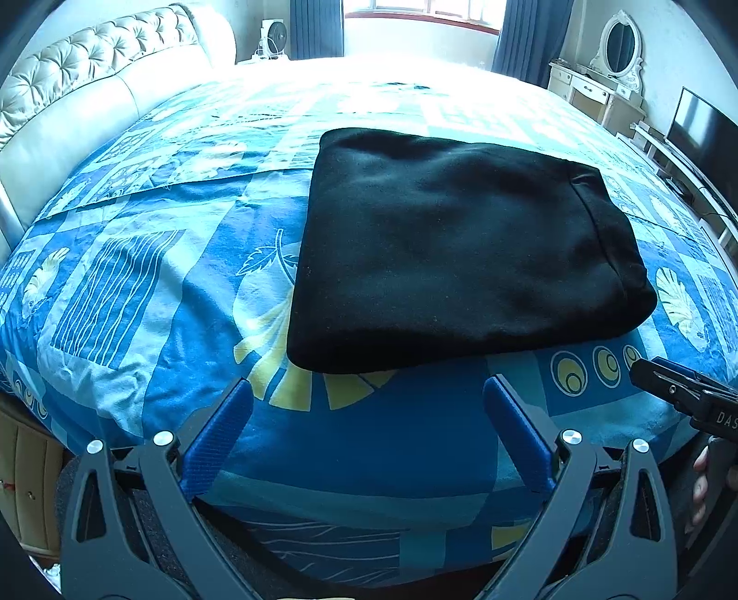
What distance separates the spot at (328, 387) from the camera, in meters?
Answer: ~0.148 meters
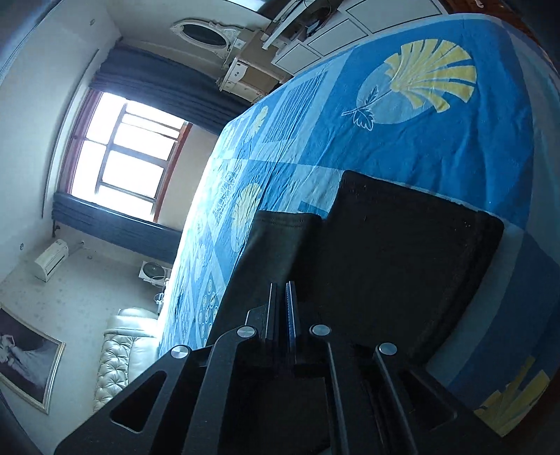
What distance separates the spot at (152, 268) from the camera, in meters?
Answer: ~2.492 meters
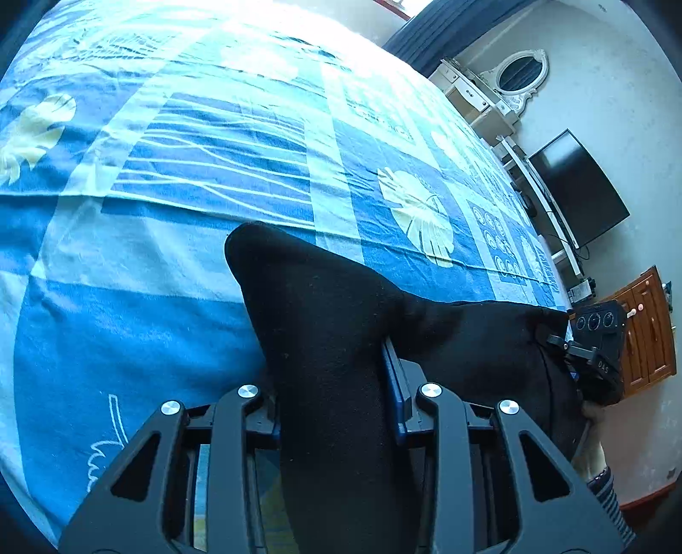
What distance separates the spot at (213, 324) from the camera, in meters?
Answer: ~0.115 meters
